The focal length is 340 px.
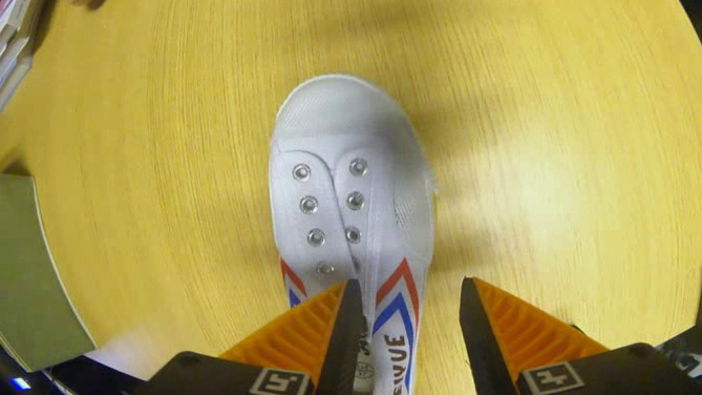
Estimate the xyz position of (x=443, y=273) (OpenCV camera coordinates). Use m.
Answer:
(0.055, 0.055, 0.202)

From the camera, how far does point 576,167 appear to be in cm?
17.5

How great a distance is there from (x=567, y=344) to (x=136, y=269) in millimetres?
325

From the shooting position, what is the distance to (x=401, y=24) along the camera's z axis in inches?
7.56

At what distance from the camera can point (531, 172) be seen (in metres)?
0.183

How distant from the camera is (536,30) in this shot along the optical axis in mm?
171

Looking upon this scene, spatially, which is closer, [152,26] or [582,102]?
[582,102]

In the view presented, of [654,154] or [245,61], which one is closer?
[654,154]

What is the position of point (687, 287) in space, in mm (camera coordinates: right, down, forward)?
(244, 95, 158)

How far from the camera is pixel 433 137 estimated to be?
0.639 feet

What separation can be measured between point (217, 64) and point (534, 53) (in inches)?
8.84

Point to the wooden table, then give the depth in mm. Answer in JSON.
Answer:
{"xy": [465, 23], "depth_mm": 182}

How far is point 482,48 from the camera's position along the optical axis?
181mm

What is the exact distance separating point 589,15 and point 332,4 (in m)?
0.182

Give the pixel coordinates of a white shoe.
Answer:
(352,200)

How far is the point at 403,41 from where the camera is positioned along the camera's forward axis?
193 mm

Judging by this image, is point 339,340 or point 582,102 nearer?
point 339,340

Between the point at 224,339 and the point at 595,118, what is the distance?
333 millimetres

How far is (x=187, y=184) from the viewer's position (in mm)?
244
